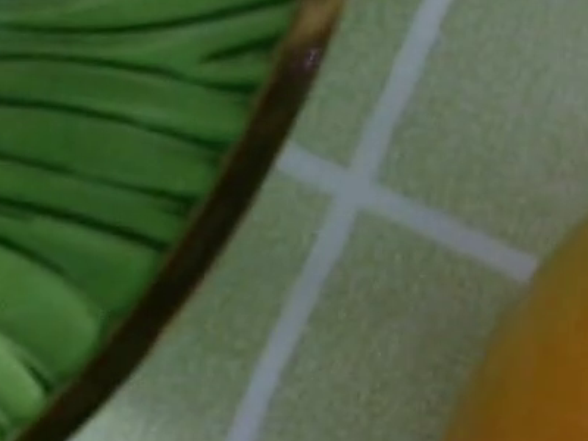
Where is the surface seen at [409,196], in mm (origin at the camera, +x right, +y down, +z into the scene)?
(12, -3, 143)

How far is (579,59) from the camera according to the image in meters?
0.146

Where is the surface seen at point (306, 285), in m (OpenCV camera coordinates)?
(0.001, 0.007, 0.141)

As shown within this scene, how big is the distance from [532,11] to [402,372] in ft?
0.134

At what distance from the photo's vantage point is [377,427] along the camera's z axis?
0.143 metres

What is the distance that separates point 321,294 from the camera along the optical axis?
14.1cm

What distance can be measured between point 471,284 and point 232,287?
0.085 feet

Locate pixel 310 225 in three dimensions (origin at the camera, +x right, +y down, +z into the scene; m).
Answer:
(0.002, 0.001, 0.141)

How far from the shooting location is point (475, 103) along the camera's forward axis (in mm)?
144

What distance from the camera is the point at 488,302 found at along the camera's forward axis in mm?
145

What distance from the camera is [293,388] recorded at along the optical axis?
14.1 centimetres

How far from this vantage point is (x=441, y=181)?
143 mm

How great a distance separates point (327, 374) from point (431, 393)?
0.012 metres

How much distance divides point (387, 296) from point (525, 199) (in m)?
0.018

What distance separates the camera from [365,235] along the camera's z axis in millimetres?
142

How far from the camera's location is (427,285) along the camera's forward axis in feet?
0.470
